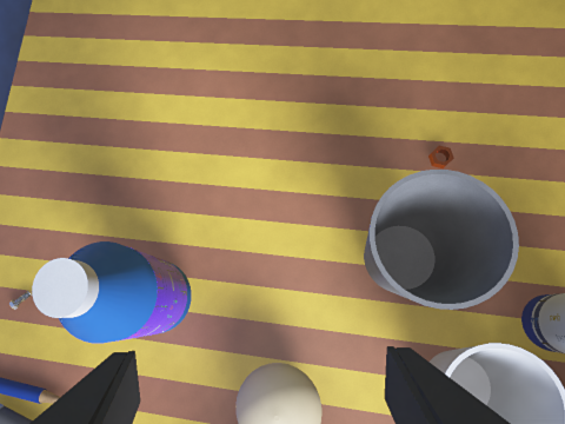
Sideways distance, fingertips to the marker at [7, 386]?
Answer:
left by 205 millimeters
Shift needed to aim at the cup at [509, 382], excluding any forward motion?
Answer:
right by 177 millimeters, down by 115 millimeters
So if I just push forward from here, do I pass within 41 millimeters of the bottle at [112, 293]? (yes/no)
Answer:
no
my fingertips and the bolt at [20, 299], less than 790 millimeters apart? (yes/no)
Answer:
yes
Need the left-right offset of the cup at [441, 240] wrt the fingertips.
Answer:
right by 143 millimeters
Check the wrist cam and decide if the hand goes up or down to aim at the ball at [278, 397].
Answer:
down
